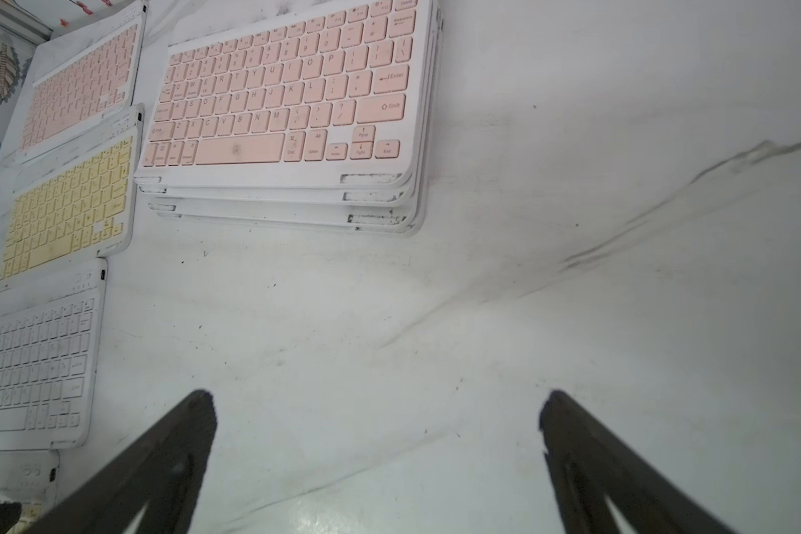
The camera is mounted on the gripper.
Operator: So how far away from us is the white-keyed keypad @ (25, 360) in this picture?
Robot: about 338 millimetres
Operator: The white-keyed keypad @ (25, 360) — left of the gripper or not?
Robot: yep
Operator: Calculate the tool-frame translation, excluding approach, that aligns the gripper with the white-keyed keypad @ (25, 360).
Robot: 353 millimetres left, 180 millimetres down
